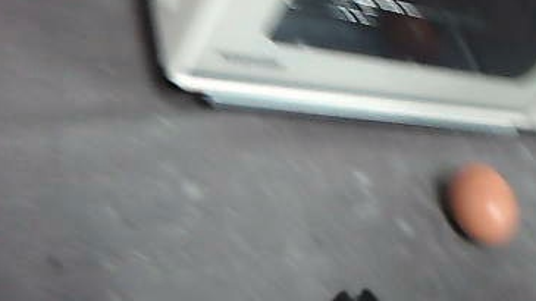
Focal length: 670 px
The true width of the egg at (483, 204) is 5 centimeters.
